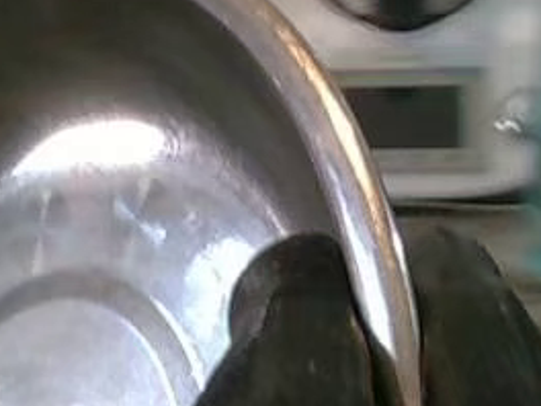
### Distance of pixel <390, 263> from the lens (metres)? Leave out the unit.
0.075

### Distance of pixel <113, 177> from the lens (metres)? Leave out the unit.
0.153

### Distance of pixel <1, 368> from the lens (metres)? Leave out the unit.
0.161

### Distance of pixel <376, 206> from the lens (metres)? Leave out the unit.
0.079

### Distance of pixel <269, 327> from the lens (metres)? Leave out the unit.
0.072

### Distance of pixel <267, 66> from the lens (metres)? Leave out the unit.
0.092

